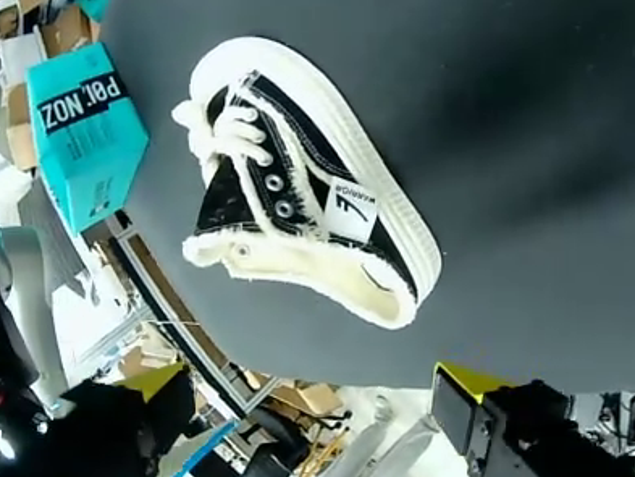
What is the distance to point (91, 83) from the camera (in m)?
0.399

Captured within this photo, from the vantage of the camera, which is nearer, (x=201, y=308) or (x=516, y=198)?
(x=516, y=198)

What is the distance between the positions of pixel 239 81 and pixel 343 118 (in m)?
0.076

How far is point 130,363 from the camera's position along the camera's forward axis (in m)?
1.468

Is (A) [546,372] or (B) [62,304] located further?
(B) [62,304]

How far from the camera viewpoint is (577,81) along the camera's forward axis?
124 millimetres

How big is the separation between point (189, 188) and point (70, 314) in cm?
303.6

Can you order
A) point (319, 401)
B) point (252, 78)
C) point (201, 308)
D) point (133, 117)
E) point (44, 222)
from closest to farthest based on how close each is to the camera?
point (252, 78) < point (133, 117) < point (201, 308) < point (319, 401) < point (44, 222)

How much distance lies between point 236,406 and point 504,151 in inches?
58.51

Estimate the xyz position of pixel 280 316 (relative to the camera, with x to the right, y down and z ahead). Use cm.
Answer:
(-5.1, 10.7, 46.0)

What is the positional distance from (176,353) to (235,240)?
4.502ft

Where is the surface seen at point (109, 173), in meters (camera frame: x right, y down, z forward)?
(-0.333, -0.104, 0.463)

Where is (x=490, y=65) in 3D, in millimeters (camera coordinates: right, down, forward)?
(96, -95, 152)

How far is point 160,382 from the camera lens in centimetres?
8.5

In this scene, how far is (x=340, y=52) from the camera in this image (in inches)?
8.14

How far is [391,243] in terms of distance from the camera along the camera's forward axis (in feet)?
0.720

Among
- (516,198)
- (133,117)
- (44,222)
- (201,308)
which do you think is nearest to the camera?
(516,198)

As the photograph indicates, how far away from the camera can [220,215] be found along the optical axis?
0.636ft

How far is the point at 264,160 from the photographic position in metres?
0.201

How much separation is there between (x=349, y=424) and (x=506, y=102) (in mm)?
2930

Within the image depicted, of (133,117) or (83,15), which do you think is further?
(83,15)

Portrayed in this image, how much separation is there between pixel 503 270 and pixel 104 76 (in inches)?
22.85

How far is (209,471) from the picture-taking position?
2410 mm
